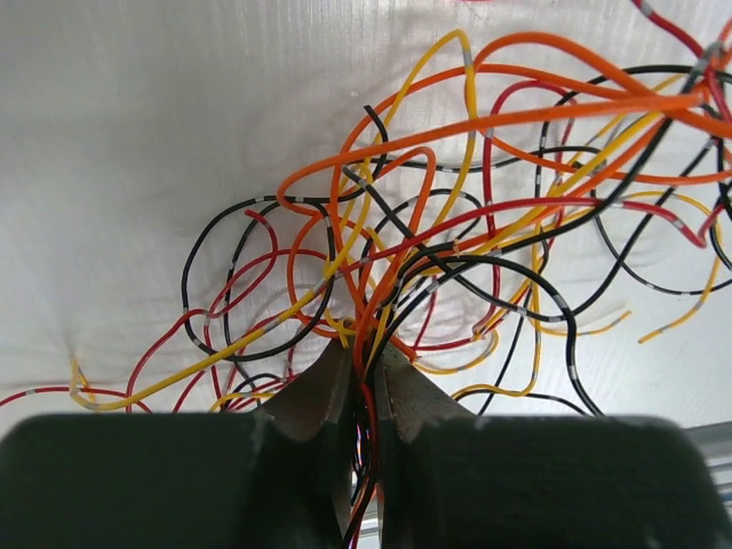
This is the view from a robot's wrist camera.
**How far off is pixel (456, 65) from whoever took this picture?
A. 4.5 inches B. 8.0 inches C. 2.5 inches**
A

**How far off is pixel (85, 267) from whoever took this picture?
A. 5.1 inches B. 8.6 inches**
A

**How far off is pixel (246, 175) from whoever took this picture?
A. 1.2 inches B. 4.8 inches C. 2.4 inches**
B

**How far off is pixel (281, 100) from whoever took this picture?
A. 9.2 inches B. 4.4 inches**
B

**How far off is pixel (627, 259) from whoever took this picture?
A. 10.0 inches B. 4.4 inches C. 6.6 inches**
C

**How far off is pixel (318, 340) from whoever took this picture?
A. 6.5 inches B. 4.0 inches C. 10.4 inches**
A

